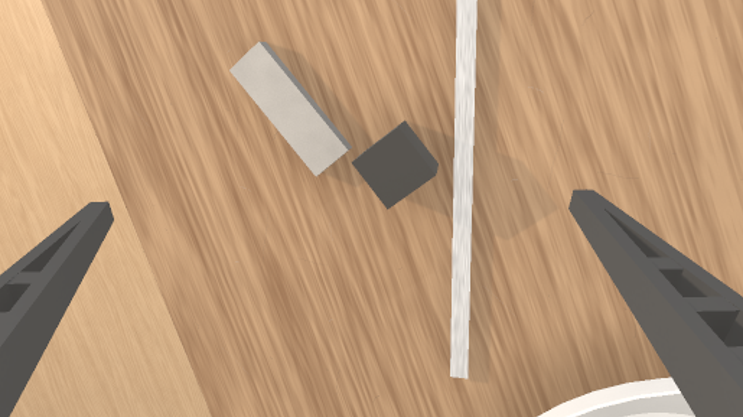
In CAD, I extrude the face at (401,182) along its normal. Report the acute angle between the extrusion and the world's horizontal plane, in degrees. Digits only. 90
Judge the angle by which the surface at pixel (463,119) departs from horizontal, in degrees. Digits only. 0
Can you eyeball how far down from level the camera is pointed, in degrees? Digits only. 71
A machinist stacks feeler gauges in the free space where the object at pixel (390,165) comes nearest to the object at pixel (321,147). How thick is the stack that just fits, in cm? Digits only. 0.7
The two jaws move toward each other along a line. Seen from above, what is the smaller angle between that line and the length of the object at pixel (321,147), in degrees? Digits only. 51
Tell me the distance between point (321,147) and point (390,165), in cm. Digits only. 4.6
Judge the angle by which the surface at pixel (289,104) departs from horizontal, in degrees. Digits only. 0
